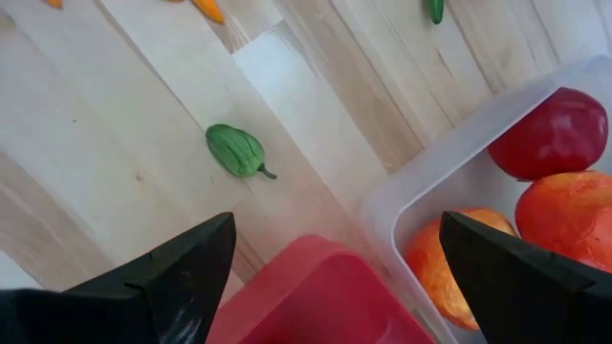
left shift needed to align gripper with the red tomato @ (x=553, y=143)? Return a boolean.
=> false
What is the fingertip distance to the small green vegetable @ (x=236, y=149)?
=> 10.2 cm
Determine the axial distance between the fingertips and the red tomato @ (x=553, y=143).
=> 9.3 cm
